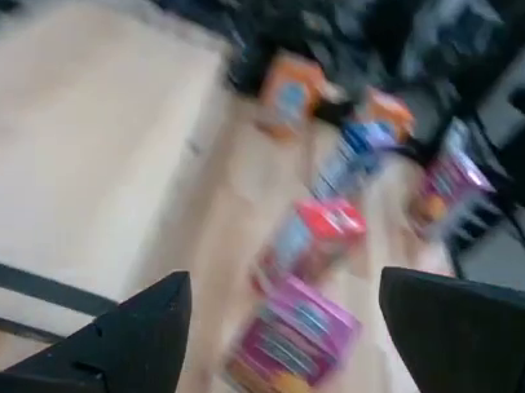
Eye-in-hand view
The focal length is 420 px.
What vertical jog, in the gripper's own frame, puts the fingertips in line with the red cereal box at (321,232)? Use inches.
Down 3.6 in.
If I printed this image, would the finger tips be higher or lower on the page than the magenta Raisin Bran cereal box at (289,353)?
Higher.
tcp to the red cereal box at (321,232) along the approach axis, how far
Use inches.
10.3 in.
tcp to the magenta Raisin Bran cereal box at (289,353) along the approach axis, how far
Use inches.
6.5 in.
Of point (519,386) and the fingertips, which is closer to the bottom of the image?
Point (519,386).
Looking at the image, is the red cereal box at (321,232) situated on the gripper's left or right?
Right.
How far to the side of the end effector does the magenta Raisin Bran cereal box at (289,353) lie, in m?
Right 0.022 m.
